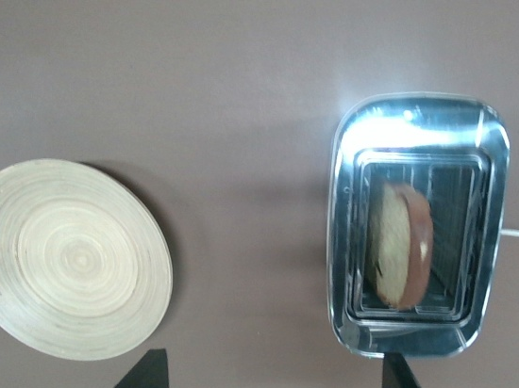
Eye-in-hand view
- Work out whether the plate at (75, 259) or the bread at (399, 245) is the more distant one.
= plate
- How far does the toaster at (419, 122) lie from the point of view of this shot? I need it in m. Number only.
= 0.306
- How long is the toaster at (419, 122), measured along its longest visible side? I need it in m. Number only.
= 0.249
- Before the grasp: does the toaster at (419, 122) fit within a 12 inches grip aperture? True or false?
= True
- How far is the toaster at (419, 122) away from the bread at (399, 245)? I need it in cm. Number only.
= 10.5
